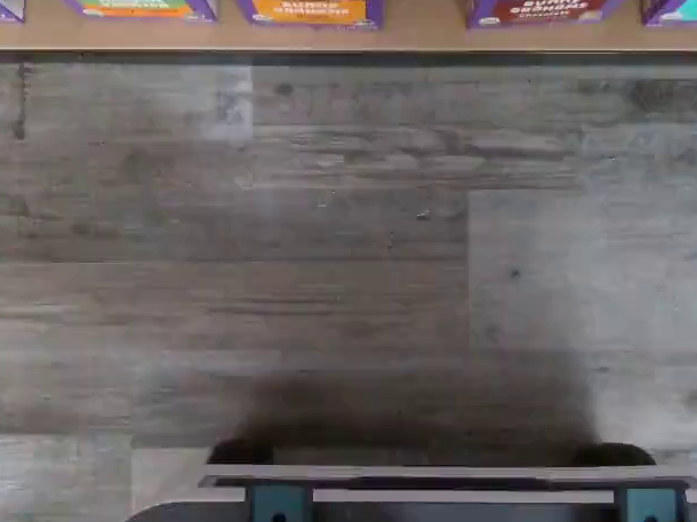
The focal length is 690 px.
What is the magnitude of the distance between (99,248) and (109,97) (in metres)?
0.17

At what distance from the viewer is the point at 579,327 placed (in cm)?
78.1

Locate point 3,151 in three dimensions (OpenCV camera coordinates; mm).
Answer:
(-397, -126, 807)

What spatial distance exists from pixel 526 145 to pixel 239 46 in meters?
0.33

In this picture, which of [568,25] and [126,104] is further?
[126,104]

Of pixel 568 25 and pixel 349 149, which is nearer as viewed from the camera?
pixel 568 25

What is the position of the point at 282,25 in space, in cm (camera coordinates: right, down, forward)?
(-6.8, -24.2, 72.0)

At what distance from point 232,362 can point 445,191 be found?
12.37 inches

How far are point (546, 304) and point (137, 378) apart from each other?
1.566 ft

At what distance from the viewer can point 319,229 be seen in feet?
2.60

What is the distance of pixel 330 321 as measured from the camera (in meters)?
0.79

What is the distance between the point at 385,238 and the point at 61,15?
1.368ft

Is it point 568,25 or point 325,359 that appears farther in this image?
point 325,359

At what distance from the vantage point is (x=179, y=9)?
686 millimetres

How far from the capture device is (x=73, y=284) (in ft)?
2.63

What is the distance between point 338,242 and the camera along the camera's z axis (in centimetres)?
79.2

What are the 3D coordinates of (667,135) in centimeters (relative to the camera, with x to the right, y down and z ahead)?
(35.9, -14.1, 78.0)

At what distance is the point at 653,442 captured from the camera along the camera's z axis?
77.6cm

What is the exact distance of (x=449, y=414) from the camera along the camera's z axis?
0.79 metres

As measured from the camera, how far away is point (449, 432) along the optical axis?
784 millimetres

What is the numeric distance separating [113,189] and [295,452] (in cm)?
36.9
